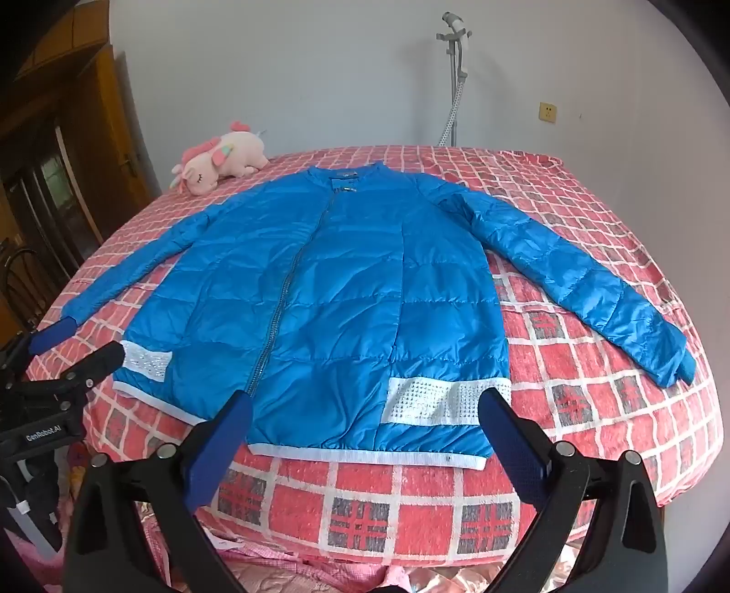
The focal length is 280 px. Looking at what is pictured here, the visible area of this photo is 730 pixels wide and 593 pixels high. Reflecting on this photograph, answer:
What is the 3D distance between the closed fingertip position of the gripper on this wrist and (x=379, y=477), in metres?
0.103

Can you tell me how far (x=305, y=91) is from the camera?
0.995 meters

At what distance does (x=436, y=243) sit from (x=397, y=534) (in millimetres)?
311

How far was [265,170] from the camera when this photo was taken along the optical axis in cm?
73.4

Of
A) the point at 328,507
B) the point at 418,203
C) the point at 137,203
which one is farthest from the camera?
the point at 137,203

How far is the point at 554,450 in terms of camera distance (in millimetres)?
62

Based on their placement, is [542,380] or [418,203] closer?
[542,380]

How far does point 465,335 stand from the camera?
0.780 feet

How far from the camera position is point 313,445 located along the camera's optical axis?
191 millimetres

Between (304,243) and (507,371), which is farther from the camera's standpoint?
(304,243)

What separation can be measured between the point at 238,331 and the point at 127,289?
33.9 cm

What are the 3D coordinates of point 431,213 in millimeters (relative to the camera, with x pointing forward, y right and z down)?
(407, 103, -150)

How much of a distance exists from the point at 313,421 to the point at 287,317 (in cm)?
11.5

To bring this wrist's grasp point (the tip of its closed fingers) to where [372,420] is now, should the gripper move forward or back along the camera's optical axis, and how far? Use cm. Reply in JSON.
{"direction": "forward", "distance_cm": 6.7}

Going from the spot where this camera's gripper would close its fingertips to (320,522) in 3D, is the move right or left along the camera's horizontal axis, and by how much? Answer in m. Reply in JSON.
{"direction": "left", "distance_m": 0.034}

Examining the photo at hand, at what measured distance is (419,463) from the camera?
0.585ft

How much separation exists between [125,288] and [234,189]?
40.5 cm

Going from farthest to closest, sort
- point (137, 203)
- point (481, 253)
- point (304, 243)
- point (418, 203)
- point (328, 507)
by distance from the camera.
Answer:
point (137, 203) → point (418, 203) → point (304, 243) → point (481, 253) → point (328, 507)

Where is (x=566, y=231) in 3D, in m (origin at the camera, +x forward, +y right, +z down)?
(0.393, 0.362, -0.142)

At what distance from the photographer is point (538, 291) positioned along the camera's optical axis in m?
0.299

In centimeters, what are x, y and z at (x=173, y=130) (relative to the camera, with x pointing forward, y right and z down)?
(114.3, -117.6, -110.8)

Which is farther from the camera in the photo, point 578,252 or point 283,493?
point 578,252

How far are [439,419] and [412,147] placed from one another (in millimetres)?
864

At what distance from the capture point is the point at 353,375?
0.721 feet

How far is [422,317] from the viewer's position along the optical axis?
0.251 meters

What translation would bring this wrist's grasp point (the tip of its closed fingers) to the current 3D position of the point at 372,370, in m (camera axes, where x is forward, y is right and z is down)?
(0.092, 0.005, 0.011)

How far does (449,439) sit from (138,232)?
33.64 inches
